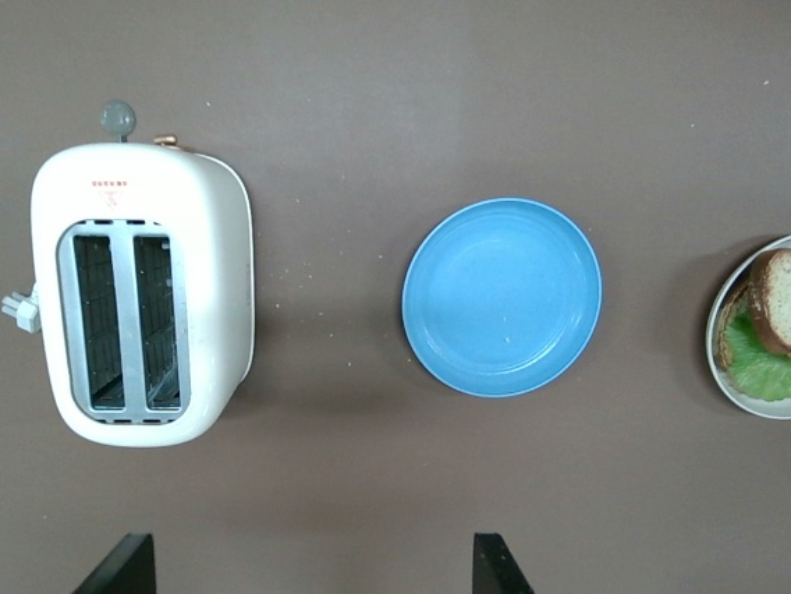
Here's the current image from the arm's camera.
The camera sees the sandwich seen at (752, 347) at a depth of 53.3 centimetres.
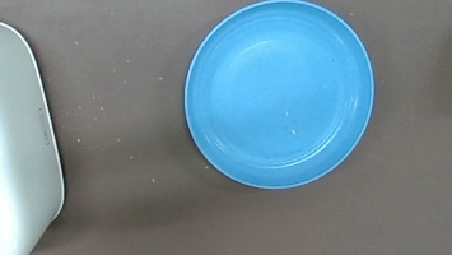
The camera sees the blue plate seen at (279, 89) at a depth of 53.4 centimetres.
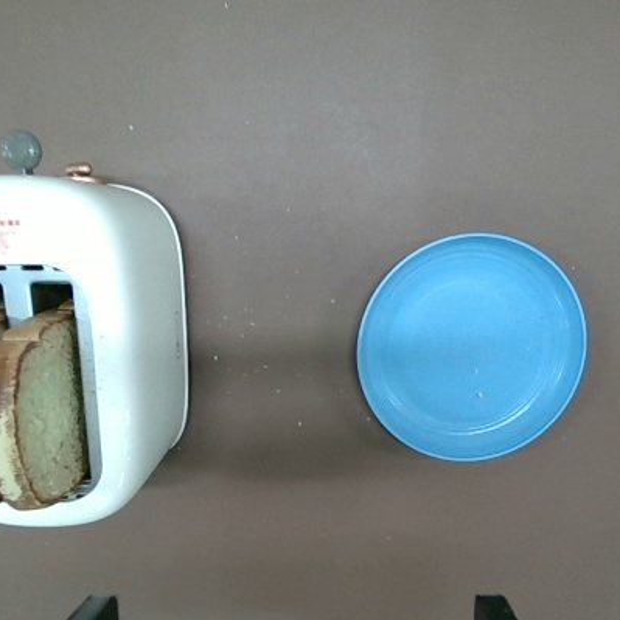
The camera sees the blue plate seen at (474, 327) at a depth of 53.0 centimetres.
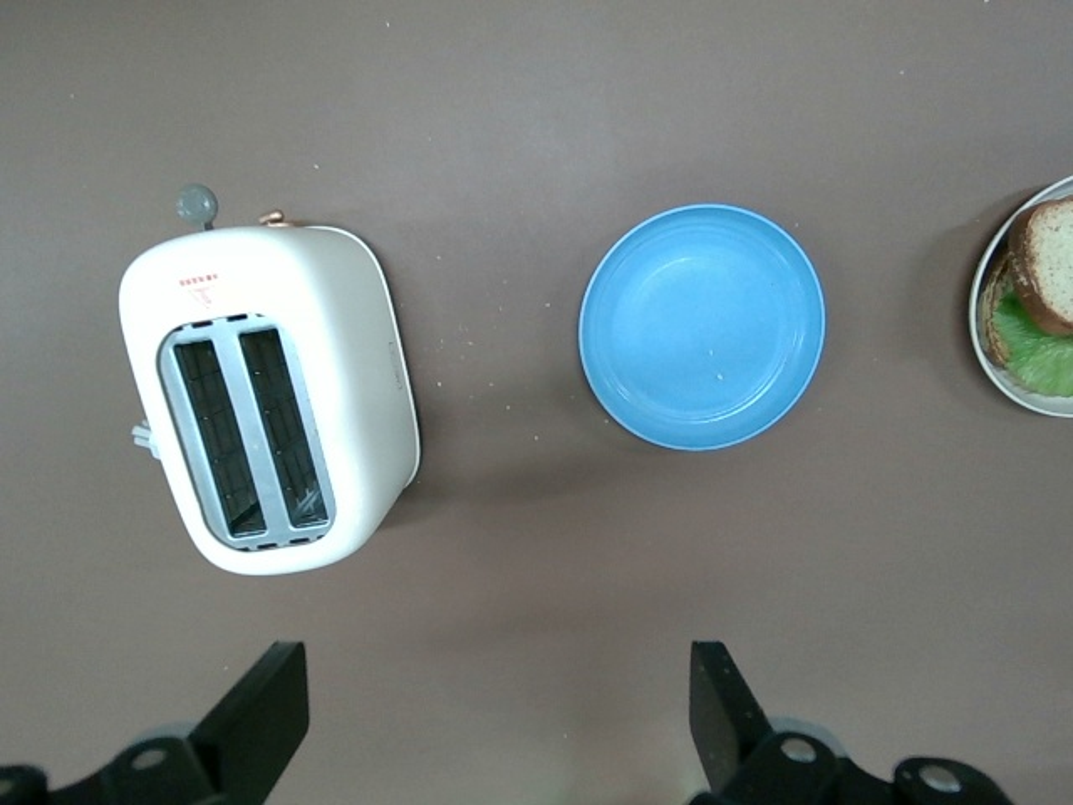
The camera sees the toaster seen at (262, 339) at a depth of 41.9 centimetres.
